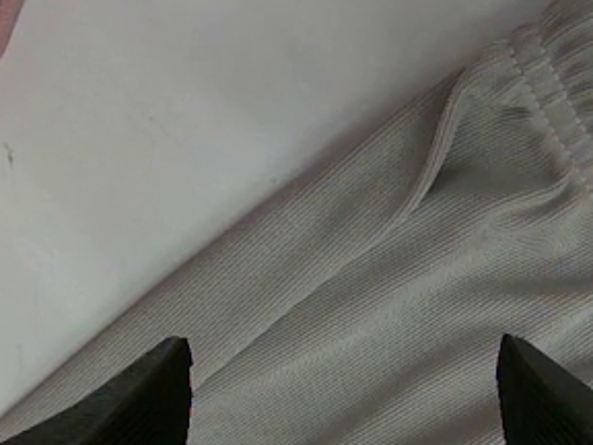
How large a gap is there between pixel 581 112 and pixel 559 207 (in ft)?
0.075

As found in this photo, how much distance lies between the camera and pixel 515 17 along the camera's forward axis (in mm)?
180

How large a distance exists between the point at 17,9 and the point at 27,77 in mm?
17

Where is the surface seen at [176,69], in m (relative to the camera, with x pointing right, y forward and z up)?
(-0.029, 0.202, 0.038)

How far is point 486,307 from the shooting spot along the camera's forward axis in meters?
0.191

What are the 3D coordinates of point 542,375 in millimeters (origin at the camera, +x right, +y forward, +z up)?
(38, 121, -24)

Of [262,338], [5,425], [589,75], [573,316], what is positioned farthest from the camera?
[5,425]

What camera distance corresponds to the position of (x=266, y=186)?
203 millimetres

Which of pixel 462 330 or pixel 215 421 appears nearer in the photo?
pixel 462 330

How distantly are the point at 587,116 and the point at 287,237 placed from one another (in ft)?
0.253

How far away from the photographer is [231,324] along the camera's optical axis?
0.693 ft

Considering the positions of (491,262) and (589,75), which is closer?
(589,75)

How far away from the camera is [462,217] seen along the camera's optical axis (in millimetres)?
187

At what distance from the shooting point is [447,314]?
7.68 inches

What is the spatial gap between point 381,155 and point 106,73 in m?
0.073

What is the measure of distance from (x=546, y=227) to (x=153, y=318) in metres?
0.105

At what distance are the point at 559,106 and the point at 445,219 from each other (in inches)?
1.46

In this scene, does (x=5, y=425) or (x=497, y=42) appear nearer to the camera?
(x=497, y=42)

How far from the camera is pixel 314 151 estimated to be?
0.198 metres

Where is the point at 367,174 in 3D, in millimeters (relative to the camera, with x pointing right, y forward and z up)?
(17, 193, 11)

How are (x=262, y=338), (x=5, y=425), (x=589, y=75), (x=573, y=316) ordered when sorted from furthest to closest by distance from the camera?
(x=5, y=425) > (x=262, y=338) > (x=573, y=316) > (x=589, y=75)

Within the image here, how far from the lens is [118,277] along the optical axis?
0.720ft

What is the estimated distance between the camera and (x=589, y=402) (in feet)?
0.351
